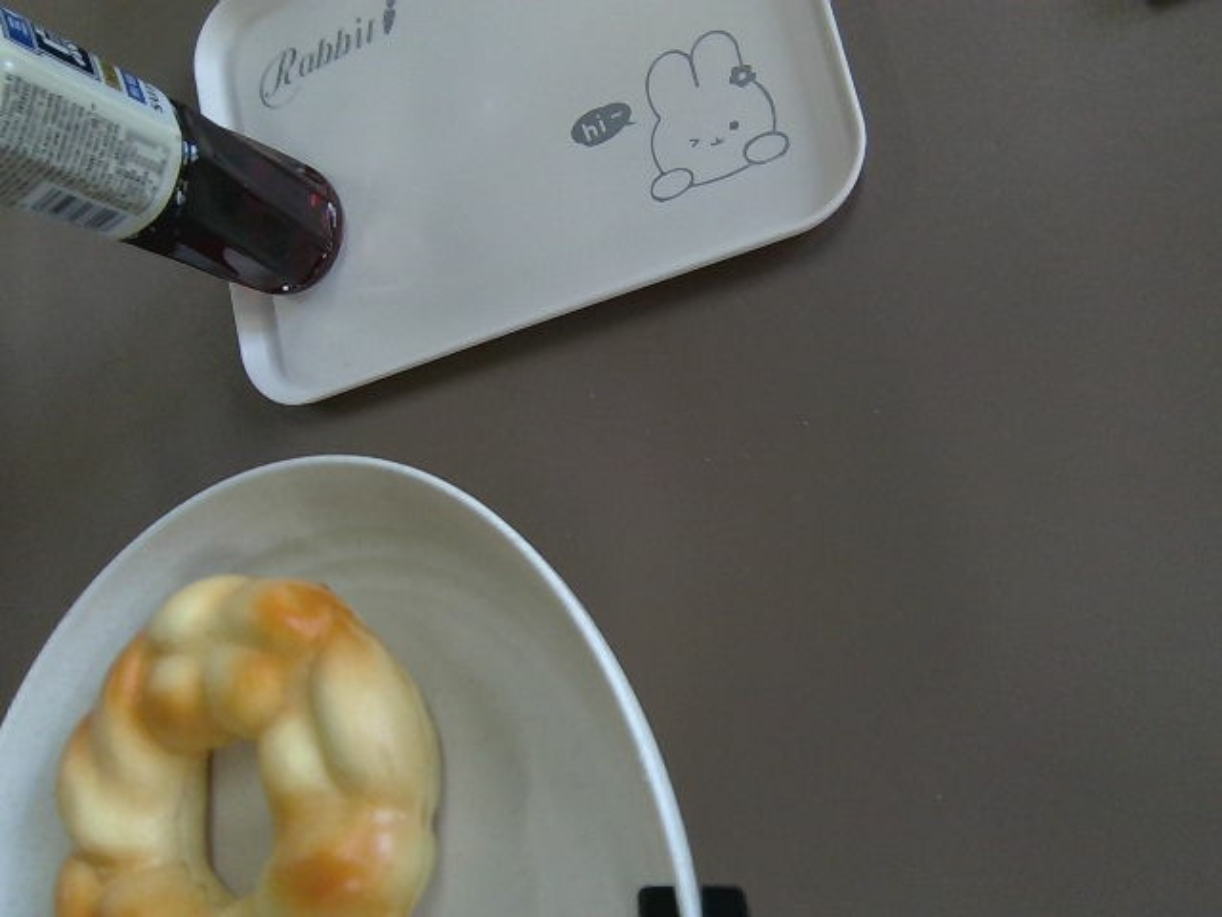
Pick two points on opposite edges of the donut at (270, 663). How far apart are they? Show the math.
True size ~ 9.0 cm
Opposite edges: (65, 746), (436, 746)
Size in pixels = 436 - 65 = 371 px
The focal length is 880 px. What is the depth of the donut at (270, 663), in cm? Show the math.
Depth = focal length * true size / size in pixels = 880 * 9.0 / 371 = 21.3 cm
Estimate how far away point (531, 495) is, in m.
0.386
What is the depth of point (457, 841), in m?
0.195
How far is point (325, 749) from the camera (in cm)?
18.7
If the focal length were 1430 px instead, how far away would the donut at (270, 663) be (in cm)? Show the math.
Depth = focal length * true size / size in pixels = 1430 * 9.0 / 371 = 34.7 cm
